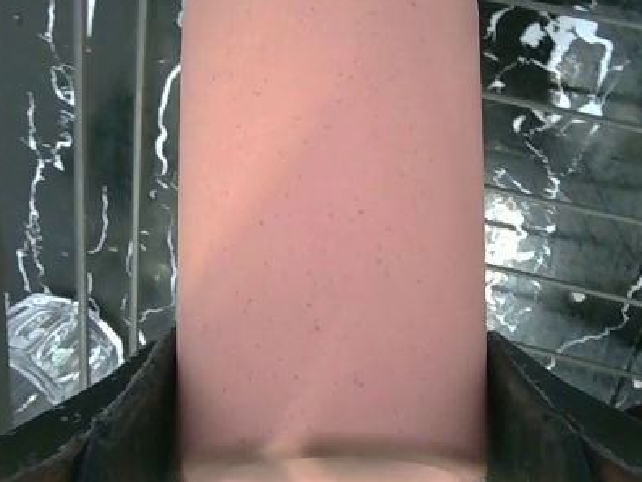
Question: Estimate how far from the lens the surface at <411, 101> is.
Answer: 120 mm

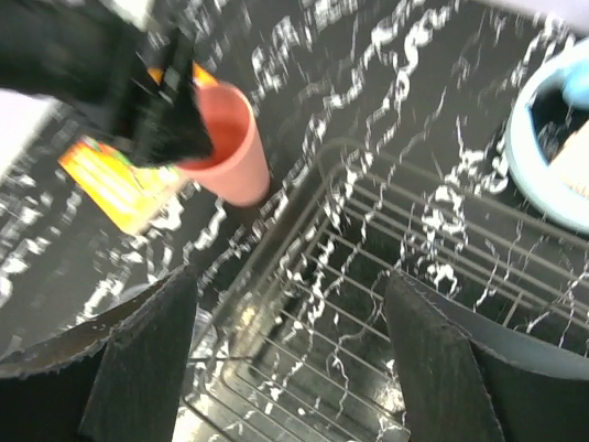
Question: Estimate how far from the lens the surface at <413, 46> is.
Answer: 508 mm

